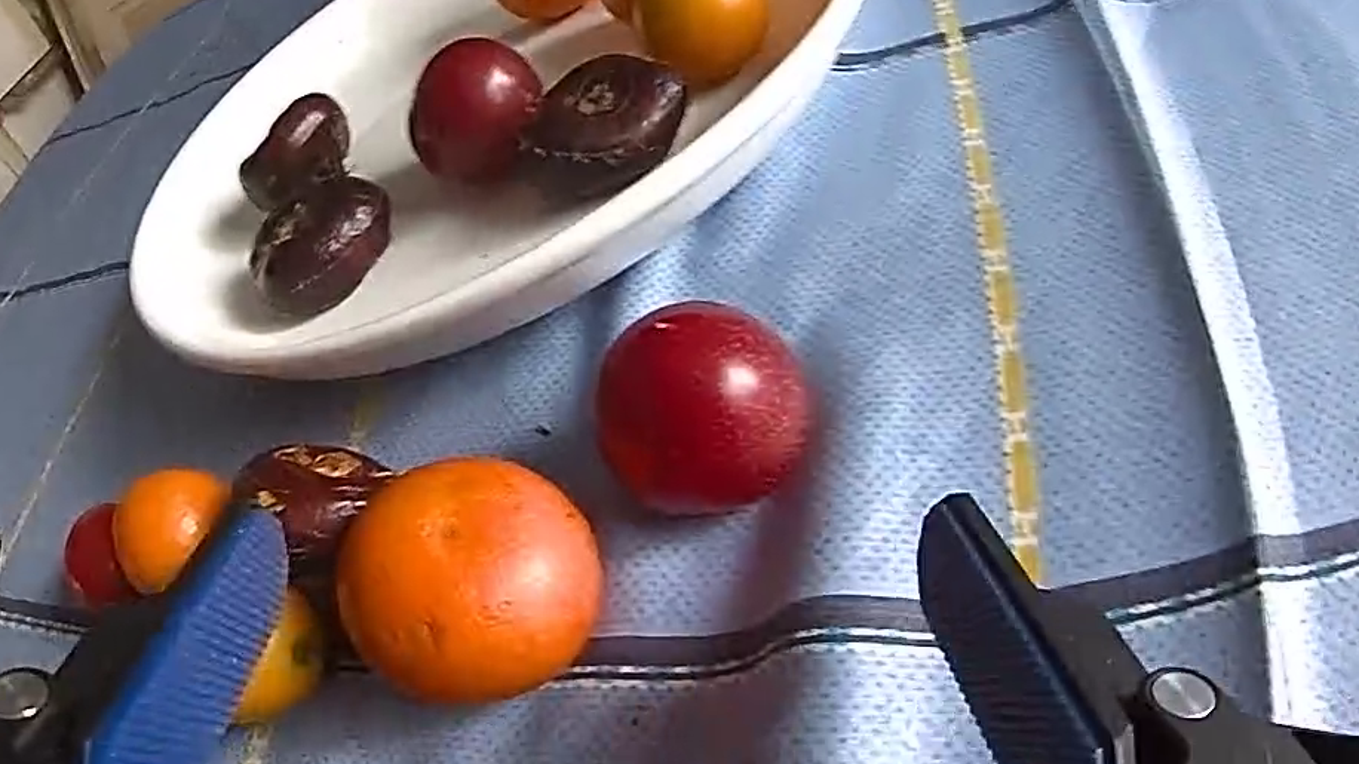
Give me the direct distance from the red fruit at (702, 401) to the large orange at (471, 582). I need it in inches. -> Close to 1.9 inches.
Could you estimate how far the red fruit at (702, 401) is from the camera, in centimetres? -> Looks like 14.8 centimetres.
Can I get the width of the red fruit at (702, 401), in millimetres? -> It's about 37 millimetres across.
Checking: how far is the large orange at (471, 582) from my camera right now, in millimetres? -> Roughly 136 millimetres from the viewpoint.
